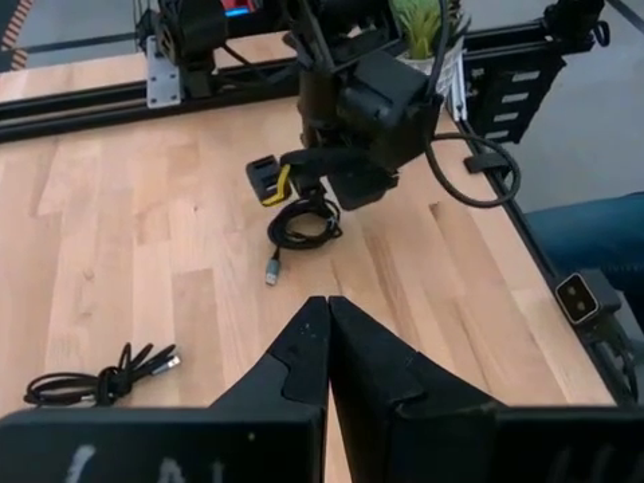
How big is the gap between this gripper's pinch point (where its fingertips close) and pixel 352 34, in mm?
312

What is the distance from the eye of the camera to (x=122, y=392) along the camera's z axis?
422 millimetres

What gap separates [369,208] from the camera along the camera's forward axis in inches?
22.77

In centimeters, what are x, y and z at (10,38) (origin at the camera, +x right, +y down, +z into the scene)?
(-170.5, -111.3, 224.7)

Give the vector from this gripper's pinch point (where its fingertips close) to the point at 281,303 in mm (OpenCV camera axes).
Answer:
(-50, 52, 389)

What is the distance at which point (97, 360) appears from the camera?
455 mm

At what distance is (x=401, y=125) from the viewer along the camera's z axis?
1.114ft

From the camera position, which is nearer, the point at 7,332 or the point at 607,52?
the point at 7,332

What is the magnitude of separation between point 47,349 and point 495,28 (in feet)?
2.768

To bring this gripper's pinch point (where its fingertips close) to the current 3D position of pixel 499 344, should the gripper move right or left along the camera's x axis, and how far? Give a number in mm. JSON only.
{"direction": "right", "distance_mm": 188}

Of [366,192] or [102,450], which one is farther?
[366,192]

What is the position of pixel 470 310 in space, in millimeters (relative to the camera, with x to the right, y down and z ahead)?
(166, 78, 500)

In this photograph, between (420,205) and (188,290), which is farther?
(420,205)

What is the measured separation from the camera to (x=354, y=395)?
8.4cm

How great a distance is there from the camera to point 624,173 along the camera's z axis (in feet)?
6.034

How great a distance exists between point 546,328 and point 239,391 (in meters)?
0.506

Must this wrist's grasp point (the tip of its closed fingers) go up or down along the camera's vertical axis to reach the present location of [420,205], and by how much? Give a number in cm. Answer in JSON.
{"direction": "up", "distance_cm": 6.7}

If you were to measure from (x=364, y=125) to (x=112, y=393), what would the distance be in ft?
1.143

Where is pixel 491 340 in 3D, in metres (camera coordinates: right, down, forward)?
(0.182, 0.107, 0.482)

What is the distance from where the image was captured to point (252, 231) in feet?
1.820

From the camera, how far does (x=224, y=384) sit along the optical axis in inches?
17.58

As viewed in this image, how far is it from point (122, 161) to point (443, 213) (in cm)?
45.8

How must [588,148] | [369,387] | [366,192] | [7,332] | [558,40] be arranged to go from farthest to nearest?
[588,148]
[558,40]
[7,332]
[366,192]
[369,387]

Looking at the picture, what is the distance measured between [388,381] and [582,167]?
210.6cm

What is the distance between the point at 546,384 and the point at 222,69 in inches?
25.01

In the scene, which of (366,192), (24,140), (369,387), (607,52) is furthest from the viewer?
(607,52)

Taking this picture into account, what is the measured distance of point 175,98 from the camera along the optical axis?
663mm
